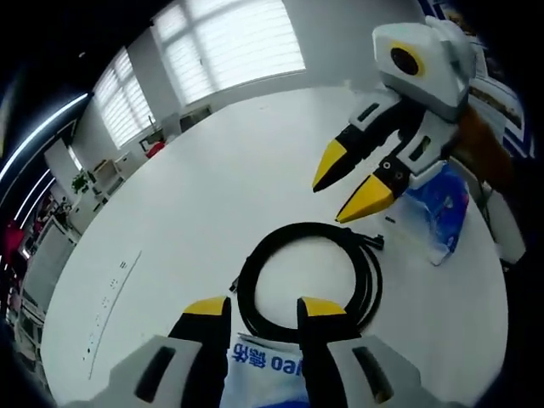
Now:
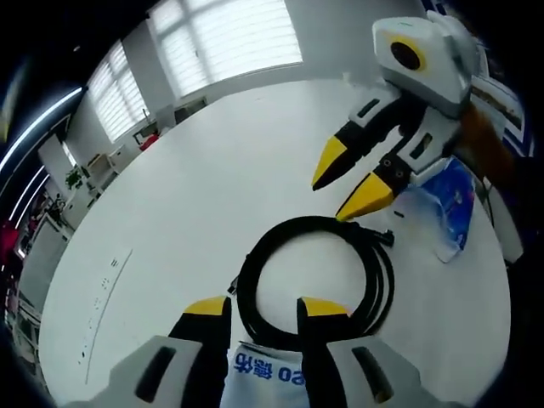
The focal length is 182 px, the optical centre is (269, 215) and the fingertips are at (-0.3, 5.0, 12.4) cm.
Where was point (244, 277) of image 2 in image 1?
[244, 277]
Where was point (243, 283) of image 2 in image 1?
[243, 283]
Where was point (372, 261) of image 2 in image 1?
[362, 263]
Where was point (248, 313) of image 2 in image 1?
[247, 310]
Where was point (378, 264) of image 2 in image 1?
[368, 266]
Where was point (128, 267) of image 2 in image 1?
[137, 268]
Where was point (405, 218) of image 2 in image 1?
[395, 223]
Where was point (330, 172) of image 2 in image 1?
[330, 174]
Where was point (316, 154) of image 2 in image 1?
[317, 157]
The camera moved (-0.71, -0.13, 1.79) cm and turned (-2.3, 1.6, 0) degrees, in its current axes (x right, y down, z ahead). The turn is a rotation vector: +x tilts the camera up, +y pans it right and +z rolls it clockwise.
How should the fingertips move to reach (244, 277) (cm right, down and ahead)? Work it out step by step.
In image 1: (244, 277)
Lens distortion: small
Without the rotation = (244, 277) rotated by (2.3, -1.6, 0) degrees = (239, 269)
Shift in y = 269 − 277 = -8 px, too small to triangulate
Depth ≈ 15.6 cm
Right of the camera ≈ -2.2 cm
Down from the camera ≈ 5.6 cm
From the fingertips = (right, down, depth) − fingertips = (-2.2, 5.6, 15.6) − (-0.3, 5.0, 12.4) = (-1.9, 0.6, 3.2) cm
Between the fingers? no
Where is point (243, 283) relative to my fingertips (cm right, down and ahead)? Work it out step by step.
In image 1: (243, 283)
Lens distortion: small
Without the rotation = (243, 283) rotated by (2.3, -1.6, 0) degrees = (238, 275)
Shift in y = 275 − 283 = -8 px, too small to triangulate
Depth ≈ 15.3 cm
Right of the camera ≈ -2.3 cm
Down from the camera ≈ 6.1 cm
From the fingertips = (right, down, depth) − fingertips = (-2.3, 6.1, 15.3) − (-0.3, 5.0, 12.4) = (-2.0, 1.1, 2.9) cm
Between the fingers? no
